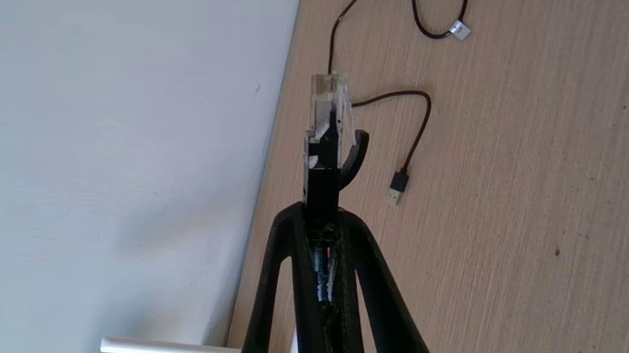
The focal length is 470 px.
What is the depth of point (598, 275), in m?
0.313
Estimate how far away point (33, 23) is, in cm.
37.7
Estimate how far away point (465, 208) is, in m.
0.390
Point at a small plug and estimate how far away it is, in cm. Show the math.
Location: (399, 180)
Endpoints: (391, 203), (403, 171)
Size in pixels = √((403 − 391)² + (203 − 171)²) = 34 px
Actual size ≈ 3.3 cm
Distance from the camera = focal length × actual size ÷ size in pixels = 470 × 3.3 ÷ 34 = 45.6 cm
